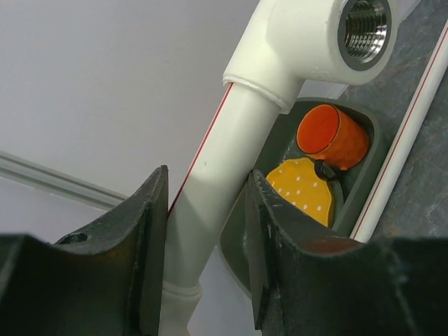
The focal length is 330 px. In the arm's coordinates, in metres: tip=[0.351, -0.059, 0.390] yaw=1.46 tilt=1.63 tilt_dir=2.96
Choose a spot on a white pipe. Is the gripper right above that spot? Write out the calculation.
White pipe: pixel (221, 152)
Going straight down, the gripper lands at: (209, 178)
Gap right in the picture ≈ 0.018 m
Gap up in the picture ≈ -0.001 m
Picture right, in the arm's axes = (cos(yaw), sin(yaw)) = (cos(1.46), sin(1.46)) = (0.111, 0.994)
Picture up, in the arm's axes = (-sin(yaw), cos(yaw)) = (-0.994, 0.111)
Move = gap right × picture right + gap up × picture up = 0.018 × (0.111, 0.994) + (-0.001) × (-0.994, 0.111) = (0.003, 0.018) m
New position = tip + move = (0.351, -0.059) + (0.003, 0.018) = (0.354, -0.041) m
Length of the move = √(0.003² + 0.018²) = 0.018 m
Lined up (within 0.02 m)? 0.018 < 0.02, so yes
